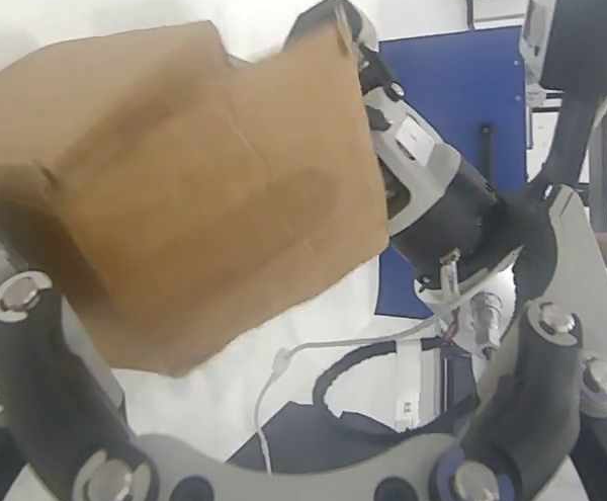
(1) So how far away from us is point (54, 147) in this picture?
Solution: 0.099 metres or so.
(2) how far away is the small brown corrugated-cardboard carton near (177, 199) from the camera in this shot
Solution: I'd say 0.113 metres.
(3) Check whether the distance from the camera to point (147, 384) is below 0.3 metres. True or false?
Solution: true
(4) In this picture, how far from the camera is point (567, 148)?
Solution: Close to 0.187 metres.
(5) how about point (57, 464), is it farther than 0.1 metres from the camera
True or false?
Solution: false
